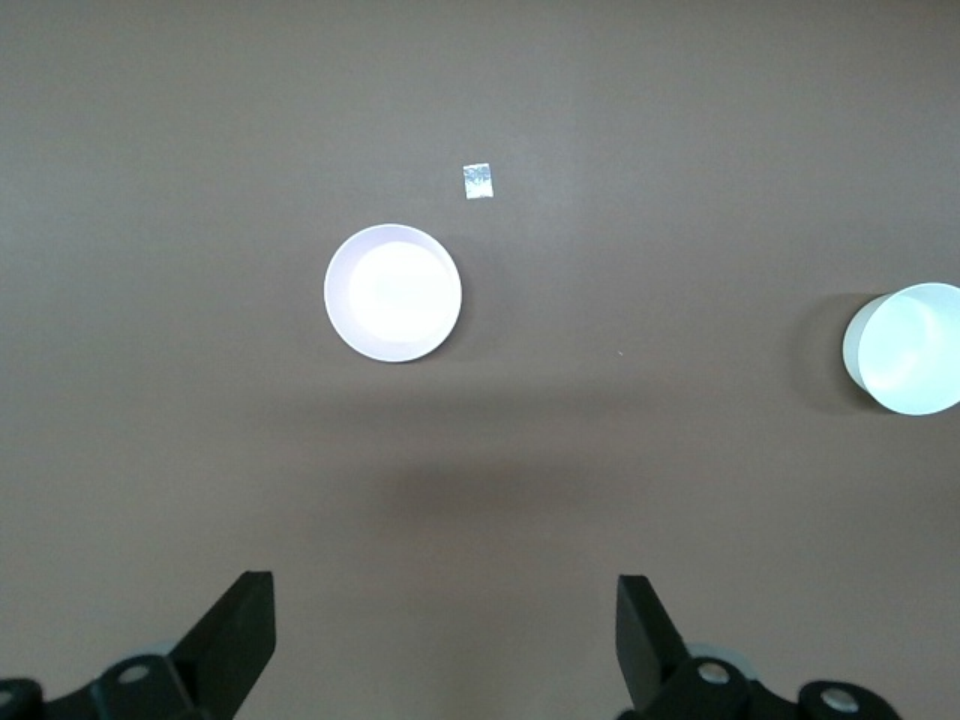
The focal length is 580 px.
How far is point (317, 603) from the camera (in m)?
0.595
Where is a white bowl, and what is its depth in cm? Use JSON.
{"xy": [903, 348], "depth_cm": 54.3}
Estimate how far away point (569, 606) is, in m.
0.595
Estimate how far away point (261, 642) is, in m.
0.143
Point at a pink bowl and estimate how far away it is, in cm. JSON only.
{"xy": [393, 294], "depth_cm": 54.6}
